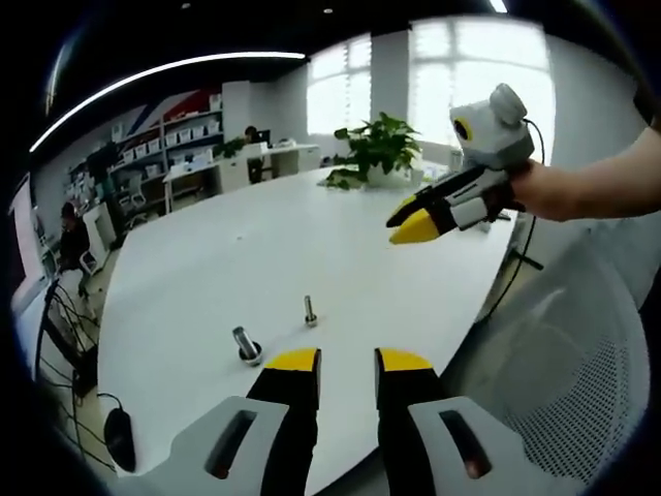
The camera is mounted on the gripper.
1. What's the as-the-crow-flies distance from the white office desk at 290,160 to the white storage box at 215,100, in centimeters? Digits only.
296.9
